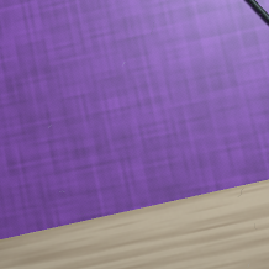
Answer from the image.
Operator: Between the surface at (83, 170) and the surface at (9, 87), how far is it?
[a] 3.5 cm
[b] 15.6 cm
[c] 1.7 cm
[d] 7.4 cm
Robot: d
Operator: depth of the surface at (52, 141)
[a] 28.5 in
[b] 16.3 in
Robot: b
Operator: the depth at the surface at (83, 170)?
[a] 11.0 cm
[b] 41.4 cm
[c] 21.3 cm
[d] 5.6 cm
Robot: b
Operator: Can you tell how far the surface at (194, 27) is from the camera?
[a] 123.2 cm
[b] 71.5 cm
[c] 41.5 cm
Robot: c
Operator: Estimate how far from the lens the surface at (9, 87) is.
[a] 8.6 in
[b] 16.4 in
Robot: b
